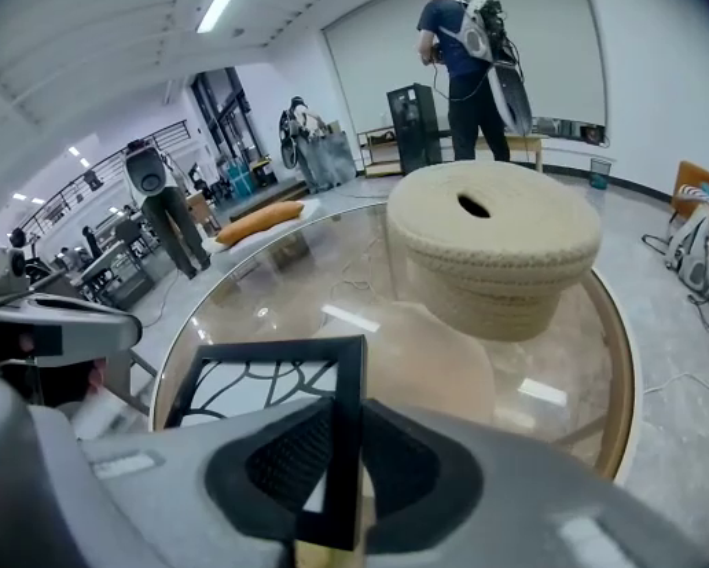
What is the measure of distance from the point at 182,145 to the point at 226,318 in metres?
9.101

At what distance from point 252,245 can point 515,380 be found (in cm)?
128.2

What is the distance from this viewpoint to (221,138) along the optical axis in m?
5.204

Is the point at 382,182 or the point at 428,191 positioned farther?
the point at 382,182

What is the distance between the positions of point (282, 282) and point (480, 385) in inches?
19.41

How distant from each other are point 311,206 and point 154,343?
161.4cm

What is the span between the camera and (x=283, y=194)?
3359 mm

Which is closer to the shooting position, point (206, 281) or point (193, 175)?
point (206, 281)

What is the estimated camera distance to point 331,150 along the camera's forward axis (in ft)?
9.815

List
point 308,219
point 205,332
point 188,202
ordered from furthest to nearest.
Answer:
point 188,202, point 308,219, point 205,332

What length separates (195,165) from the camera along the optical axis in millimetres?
5871

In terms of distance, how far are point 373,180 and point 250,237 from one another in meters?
2.307

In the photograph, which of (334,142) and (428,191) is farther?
(334,142)

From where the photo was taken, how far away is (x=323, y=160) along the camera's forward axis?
9.960ft

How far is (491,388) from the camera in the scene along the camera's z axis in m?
0.343

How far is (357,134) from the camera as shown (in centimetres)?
291.1

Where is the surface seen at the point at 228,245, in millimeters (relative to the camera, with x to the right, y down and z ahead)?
(-778, -246, 1160)

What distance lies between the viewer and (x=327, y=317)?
21.83 inches

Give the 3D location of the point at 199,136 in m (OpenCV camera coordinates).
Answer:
(-5.482, -5.390, 5.515)

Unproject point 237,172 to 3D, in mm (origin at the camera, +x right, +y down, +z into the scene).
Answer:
(-2693, -2616, 4113)

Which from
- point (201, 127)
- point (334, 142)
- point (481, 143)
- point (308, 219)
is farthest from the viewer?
point (201, 127)

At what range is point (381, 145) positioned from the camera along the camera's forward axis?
2.812 meters

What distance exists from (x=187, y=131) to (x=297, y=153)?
21.774 ft
